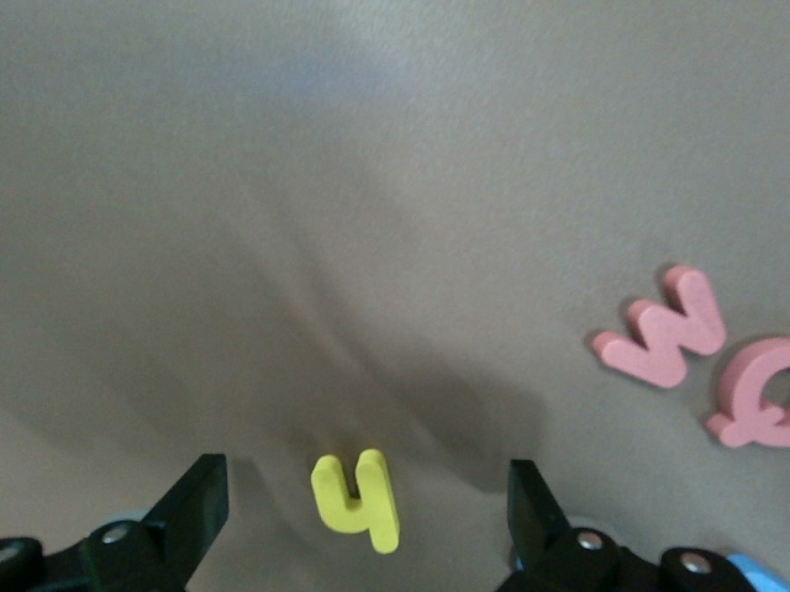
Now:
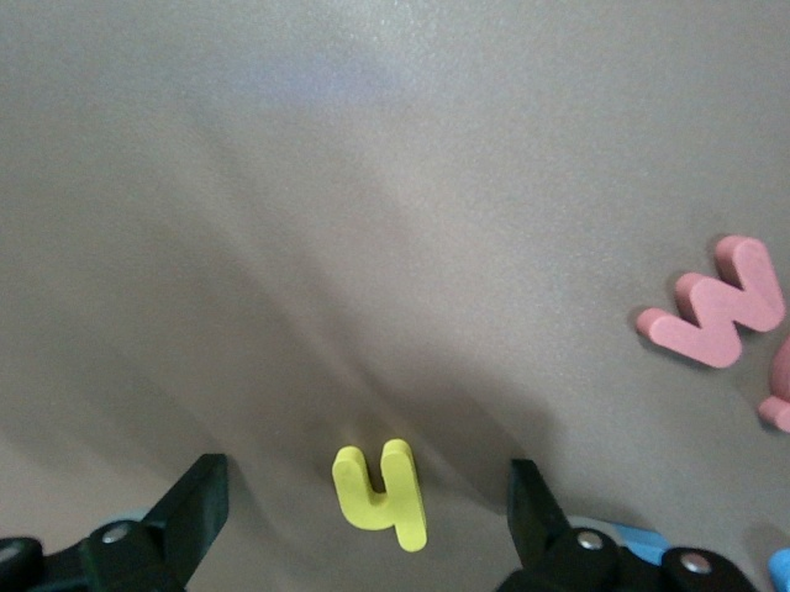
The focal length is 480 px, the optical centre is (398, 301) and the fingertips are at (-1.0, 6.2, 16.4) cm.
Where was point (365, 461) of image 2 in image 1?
[343, 469]
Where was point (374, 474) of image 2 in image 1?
[350, 481]
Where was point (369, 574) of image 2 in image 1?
[347, 573]
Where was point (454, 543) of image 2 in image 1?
[427, 544]
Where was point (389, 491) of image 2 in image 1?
[363, 497]
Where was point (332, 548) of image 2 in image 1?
[313, 549]
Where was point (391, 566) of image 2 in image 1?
[368, 567]
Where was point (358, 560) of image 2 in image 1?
[338, 560]
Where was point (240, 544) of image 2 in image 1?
[237, 543]
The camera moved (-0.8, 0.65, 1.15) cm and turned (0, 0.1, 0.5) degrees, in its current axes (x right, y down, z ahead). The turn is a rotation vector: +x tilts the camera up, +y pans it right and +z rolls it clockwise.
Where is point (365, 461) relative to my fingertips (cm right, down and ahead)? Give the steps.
In image 1: (343, 469)
Lens distortion: small
With the camera's turn undone = (343, 469) rotated by (0, -0.1, -0.5) degrees = (344, 470)
Shift in x = 344 − 365 = -21 px
Pixels from centre = 344 − 398 = -54 px
Depth = (focal length × move right − pixels from centre × move ahead) ÷ shift = (480 × (-0.8) − (-54) × 1.15) ÷ (-21) = (-384 − (-62.1)) ÷ (-21) = -321.9 ÷ (-21) = 15.3 cm
Right of the camera = (x − centre x) × depth ÷ focal length = (365 − 398) × 15.3 ÷ 480 = -1.1 cm
Down from the camera = (y − centre y) × depth ÷ focal length = (461 − 301) × 15.3 ÷ 480 = 5.1 cm
Offset = (right, down, depth) − fingertips = (-1.1, 5.1, 15.3) − (-1.0, 6.2, 16.4) = (-0.1, -1.1, -1.1) cm
Between the fingers? maybe
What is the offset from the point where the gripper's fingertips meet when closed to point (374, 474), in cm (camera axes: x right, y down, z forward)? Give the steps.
In image 1: (350, 481)
Lens distortion: small
With the camera's turn undone = (350, 481) rotated by (0, -0.1, -0.5) degrees = (351, 481)
Shift in x = 351 − 374 = -23 px
Pixels from centre = 351 − 398 = -47 px
Depth = (focal length × move right − pixels from centre × move ahead) ÷ shift = (480 × (-0.8) − (-47) × 1.15) ÷ (-23) = (-384 − (-54.05)) ÷ (-23) = -329.95 ÷ (-23) = 14.3 cm
Right of the camera = (x − centre x) × depth ÷ focal length = (374 − 398) × 14.3 ÷ 480 = -0.7 cm
Down from the camera = (y − centre y) × depth ÷ focal length = (474 − 301) × 14.3 ÷ 480 = 5.2 cm
Offset = (right, down, depth) − fingertips = (-0.7, 5.2, 14.3) − (-1.0, 6.2, 16.4) = (0.3, -1.0, -2.1) cm
Between the fingers? maybe
